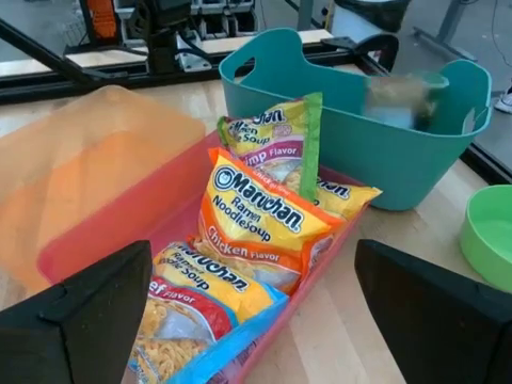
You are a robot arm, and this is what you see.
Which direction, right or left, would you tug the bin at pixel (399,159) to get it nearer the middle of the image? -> left
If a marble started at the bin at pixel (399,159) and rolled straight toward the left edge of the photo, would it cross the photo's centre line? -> yes
